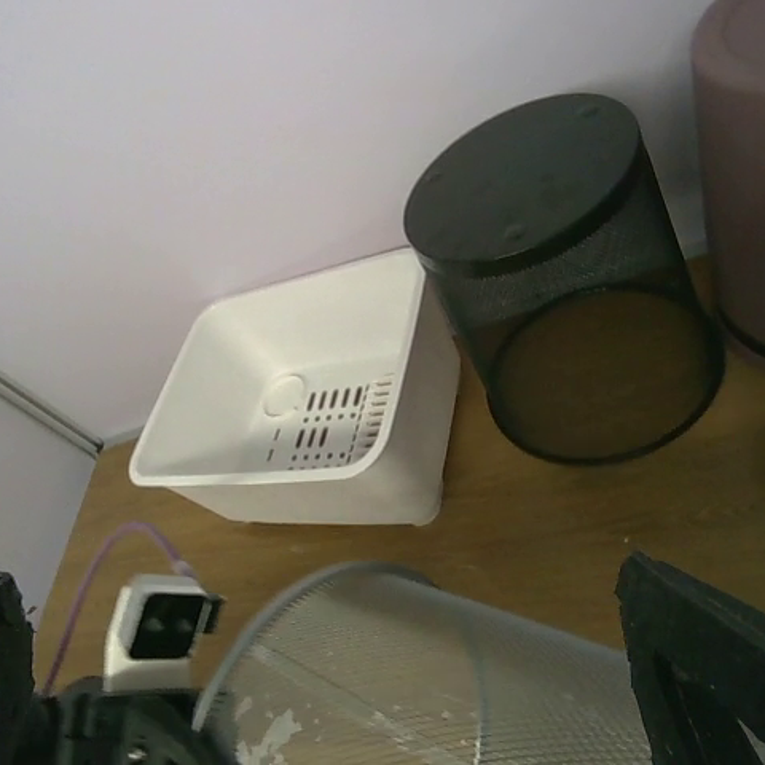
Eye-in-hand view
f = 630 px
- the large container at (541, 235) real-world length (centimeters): 33.3
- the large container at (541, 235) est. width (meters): 0.190
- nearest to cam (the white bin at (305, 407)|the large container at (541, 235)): large container
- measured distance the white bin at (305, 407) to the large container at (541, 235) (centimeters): 46.4
